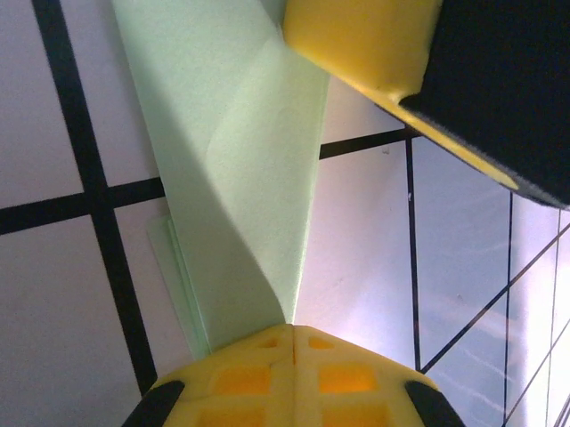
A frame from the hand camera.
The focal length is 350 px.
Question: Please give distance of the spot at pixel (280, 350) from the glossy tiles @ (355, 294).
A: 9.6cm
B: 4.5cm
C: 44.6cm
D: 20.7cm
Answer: B

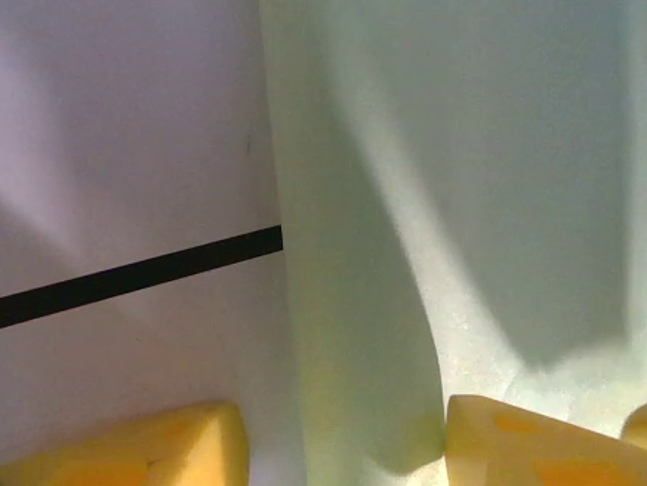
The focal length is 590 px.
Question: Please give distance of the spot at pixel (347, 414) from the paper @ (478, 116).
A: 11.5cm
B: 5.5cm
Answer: B

